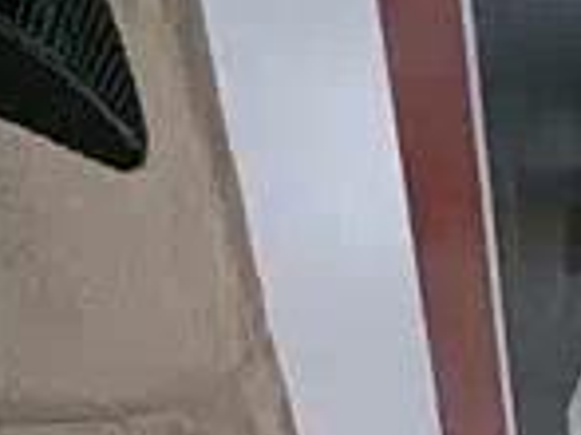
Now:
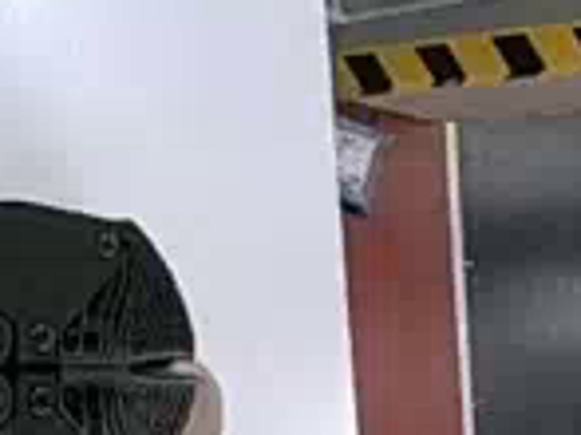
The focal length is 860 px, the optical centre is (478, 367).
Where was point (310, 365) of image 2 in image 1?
out of view
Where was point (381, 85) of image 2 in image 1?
out of view
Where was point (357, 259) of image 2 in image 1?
out of view
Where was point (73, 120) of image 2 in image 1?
out of view
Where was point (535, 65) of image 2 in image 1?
out of view
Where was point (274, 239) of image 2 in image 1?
out of view
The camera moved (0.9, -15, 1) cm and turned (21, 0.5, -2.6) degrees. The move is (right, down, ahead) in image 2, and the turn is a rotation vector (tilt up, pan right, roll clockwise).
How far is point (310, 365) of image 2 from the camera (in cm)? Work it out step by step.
Same point in image 1: out of view, so can't triangulate
Estimated depth: about 46.3 cm
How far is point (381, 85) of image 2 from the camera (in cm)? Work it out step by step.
Same point in image 1: out of view, so can't triangulate
Estimated depth: about 207.0 cm
